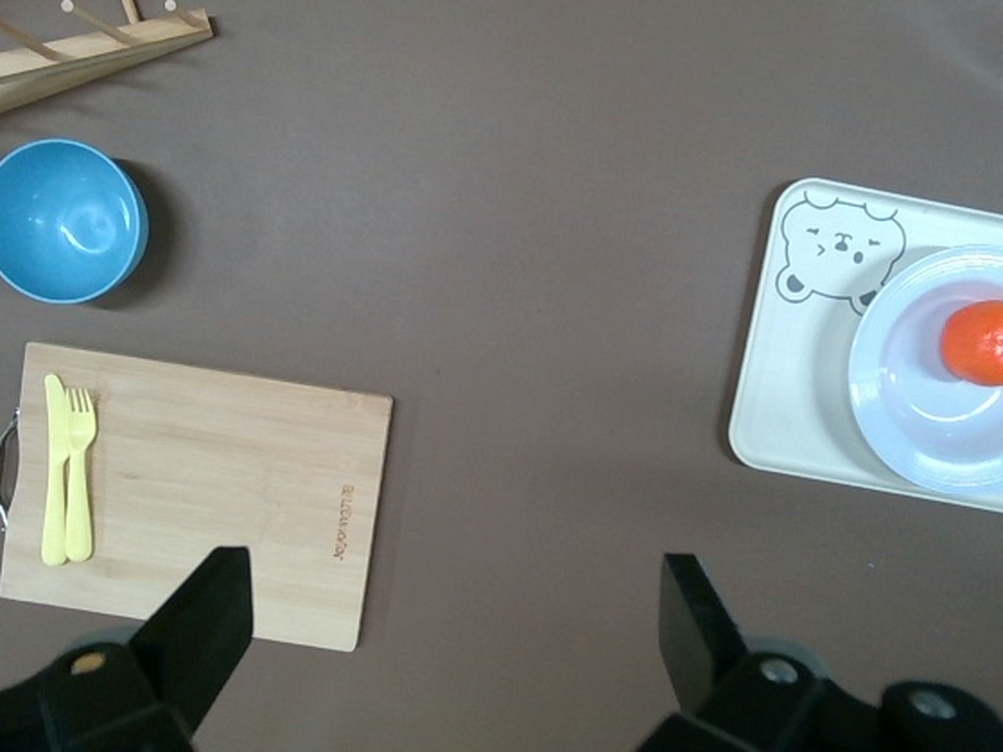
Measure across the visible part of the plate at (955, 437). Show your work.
Real size ≈ 22.1 cm
Edge pixels: (959, 248), (959, 492)
Size in pixels = 492 − 248 = 244 px
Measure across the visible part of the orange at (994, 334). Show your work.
Real size ≈ 7.2 cm
Edge pixels: (994, 300), (994, 384)
Size in pixels = 384 − 300 = 84 px
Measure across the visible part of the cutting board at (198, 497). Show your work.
Real size ≈ 32.7 cm
Edge pixels: (18, 470), (374, 525)
Size in pixels = √((374 − 18)² + (525 − 470)²) = 360 px
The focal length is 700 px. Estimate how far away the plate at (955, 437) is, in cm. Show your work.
Depth = focal length × real size ÷ size in pixels = 700 × 22.1 ÷ 244 = 63.4 cm
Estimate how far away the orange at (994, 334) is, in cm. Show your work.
Depth = focal length × real size ÷ size in pixels = 700 × 7.2 ÷ 84 = 60.0 cm
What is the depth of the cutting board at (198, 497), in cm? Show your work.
Depth = focal length × real size ÷ size in pixels = 700 × 32.7 ÷ 360 = 63.6 cm
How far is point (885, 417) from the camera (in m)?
0.631
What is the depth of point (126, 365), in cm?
61.9
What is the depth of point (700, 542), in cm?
64.2
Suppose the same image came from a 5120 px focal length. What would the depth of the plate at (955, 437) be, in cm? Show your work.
Depth = focal length × real size ÷ size in pixels = 5120 × 22.1 ÷ 244 = 463.7 cm
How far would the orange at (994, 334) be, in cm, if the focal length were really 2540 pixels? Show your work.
Depth = focal length × real size ÷ size in pixels = 2540 × 7.2 ÷ 84 = 217.7 cm
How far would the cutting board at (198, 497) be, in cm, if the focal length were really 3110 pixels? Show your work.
Depth = focal length × real size ÷ size in pixels = 3110 × 32.7 ÷ 360 = 282.5 cm
